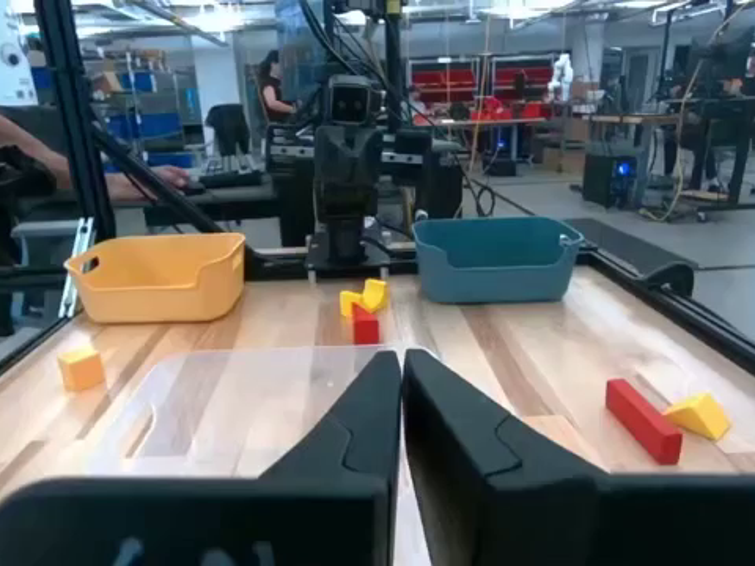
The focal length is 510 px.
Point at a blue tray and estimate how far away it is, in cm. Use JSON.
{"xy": [480, 244], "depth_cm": 74.6}
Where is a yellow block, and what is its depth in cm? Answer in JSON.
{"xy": [697, 415], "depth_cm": 38.1}
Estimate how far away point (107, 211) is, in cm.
73.4
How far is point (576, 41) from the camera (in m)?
4.13
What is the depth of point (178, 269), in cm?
73.2
